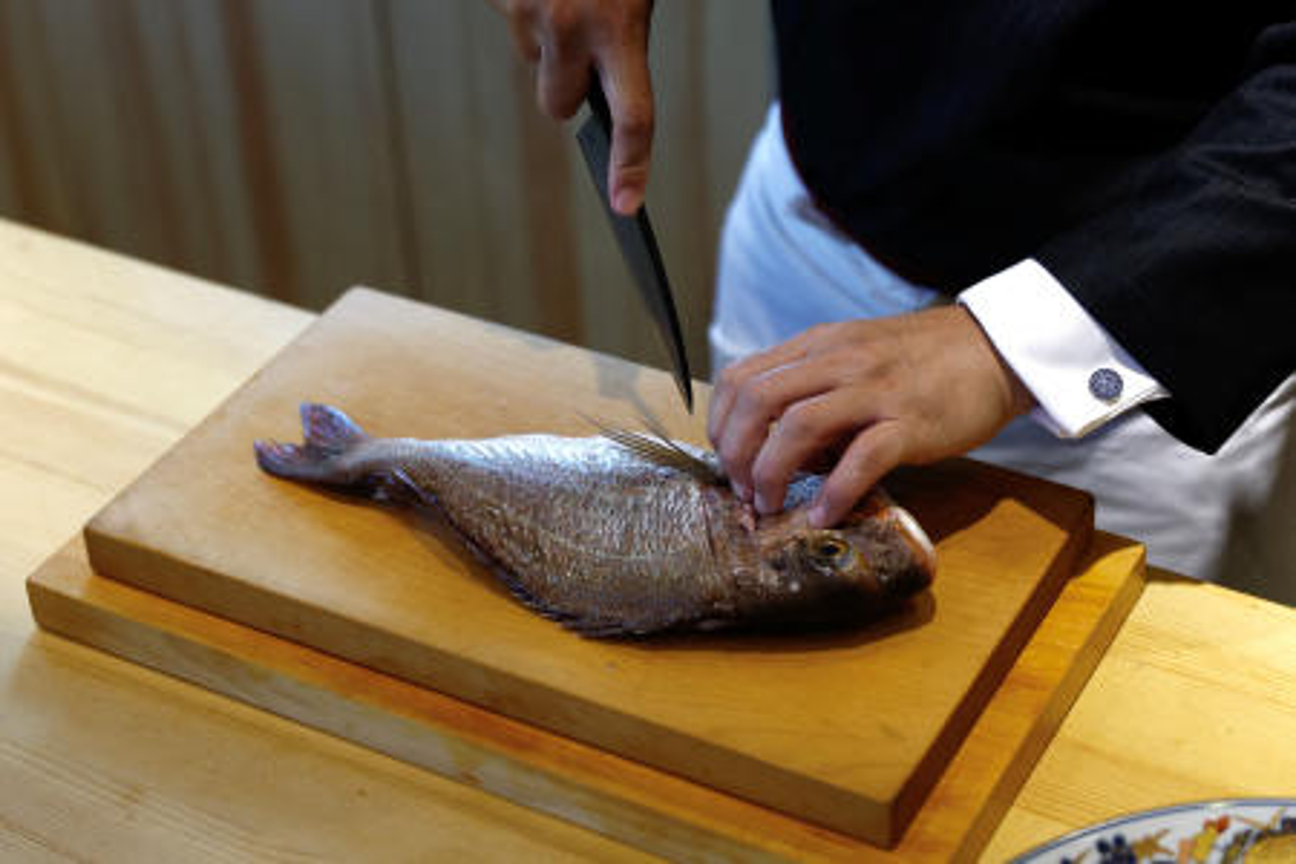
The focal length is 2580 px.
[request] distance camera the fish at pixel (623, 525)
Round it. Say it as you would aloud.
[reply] One hundred thirty-two centimetres
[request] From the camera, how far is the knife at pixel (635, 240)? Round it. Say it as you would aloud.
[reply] One hundred thirty-eight centimetres
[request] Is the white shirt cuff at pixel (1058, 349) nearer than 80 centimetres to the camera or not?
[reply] No
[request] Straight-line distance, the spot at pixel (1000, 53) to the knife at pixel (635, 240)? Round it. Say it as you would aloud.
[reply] Twenty-three centimetres
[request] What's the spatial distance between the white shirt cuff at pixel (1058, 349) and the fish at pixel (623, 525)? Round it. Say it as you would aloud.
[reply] Twenty-four centimetres
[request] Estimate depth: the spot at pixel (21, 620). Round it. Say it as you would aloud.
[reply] One hundred thirty-eight centimetres
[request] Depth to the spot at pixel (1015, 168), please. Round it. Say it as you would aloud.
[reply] One hundred forty-seven centimetres
